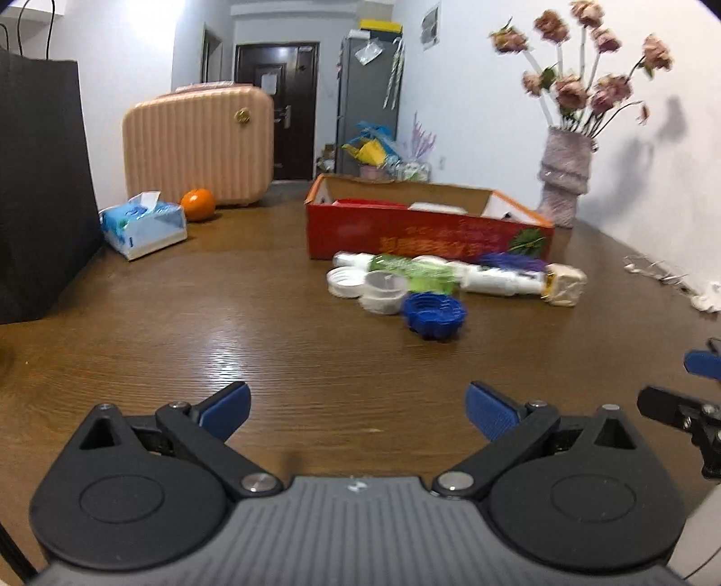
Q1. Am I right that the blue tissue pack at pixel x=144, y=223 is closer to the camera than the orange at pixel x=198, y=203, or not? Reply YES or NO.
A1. YES.

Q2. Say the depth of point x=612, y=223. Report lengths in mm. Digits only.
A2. 721

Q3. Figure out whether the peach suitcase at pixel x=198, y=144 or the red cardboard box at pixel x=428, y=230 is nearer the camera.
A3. red cardboard box

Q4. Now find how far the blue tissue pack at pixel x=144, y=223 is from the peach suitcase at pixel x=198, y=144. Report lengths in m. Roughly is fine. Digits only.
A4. 0.23

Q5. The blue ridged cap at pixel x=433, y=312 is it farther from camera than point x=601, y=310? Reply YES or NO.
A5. NO.

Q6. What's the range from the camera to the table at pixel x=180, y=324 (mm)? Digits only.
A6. 274

